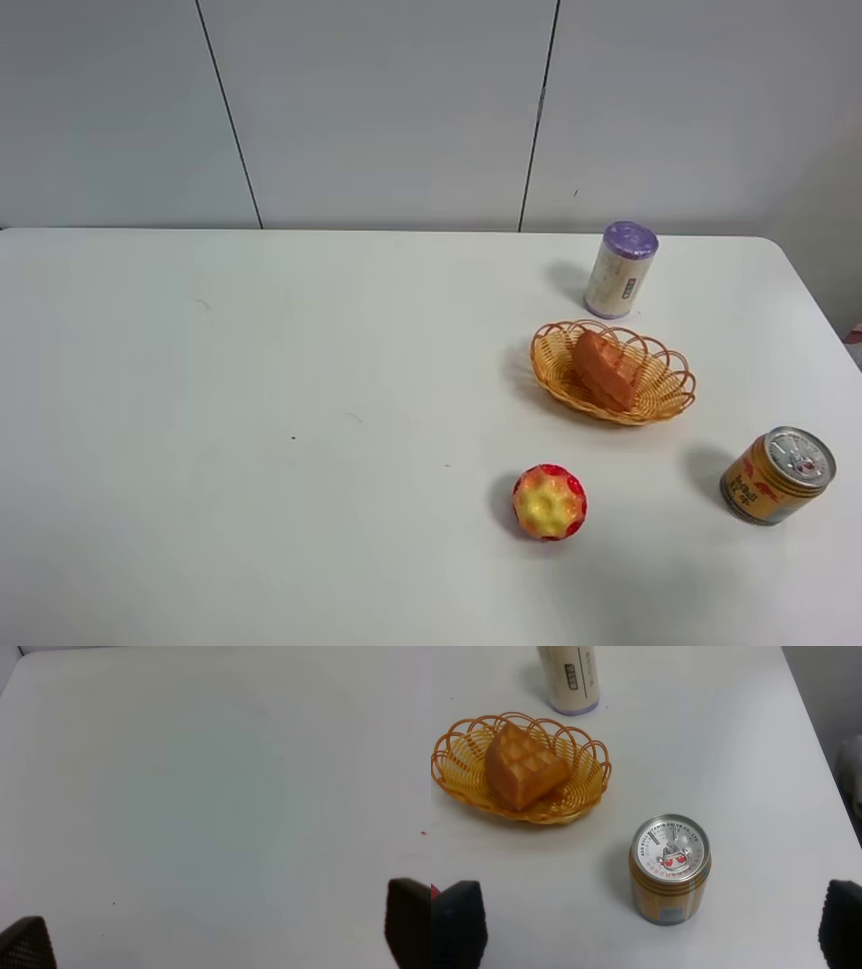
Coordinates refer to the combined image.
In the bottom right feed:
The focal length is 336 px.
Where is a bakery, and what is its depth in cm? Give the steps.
Pixel: (521, 765)
Edges: (489, 746), (547, 794)
Size in pixels = sqrt((547 - 489)**2 + (794 - 746)**2) = 75 px
Real size ~ 6.9 cm
Distance = focal length * real size / size in pixels = 336 * 6.9 / 75 = 30.9 cm
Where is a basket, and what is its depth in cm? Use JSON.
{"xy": [589, 780], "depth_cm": 34.0}
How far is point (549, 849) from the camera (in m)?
0.31
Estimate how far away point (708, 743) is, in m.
0.40
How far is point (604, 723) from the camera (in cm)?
41.3
